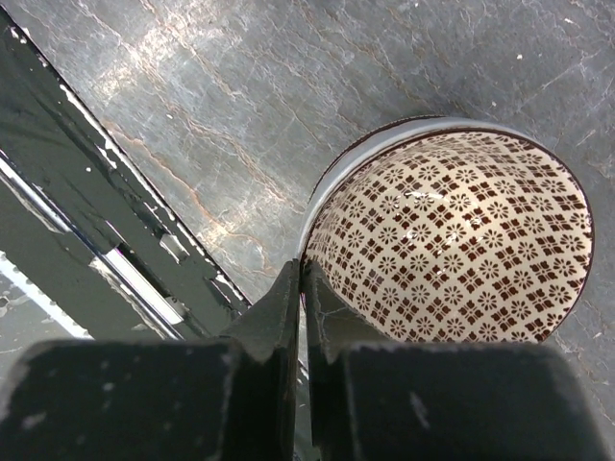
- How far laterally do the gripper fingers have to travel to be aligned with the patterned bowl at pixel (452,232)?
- Right 3.0 in.
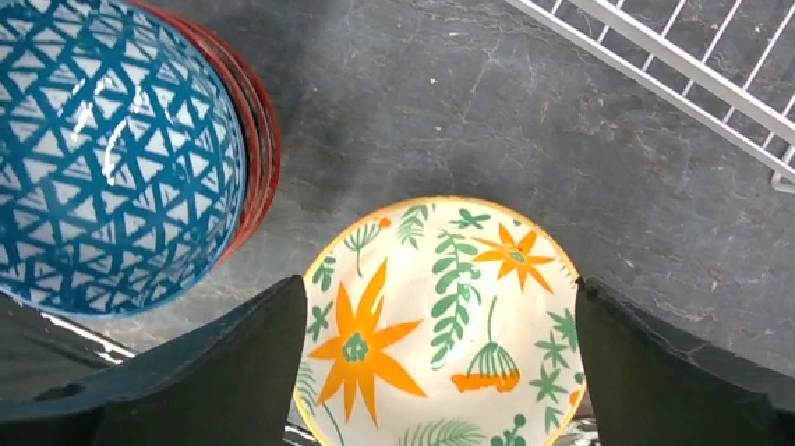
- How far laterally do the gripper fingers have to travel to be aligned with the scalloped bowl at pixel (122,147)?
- Left 5.5 in.
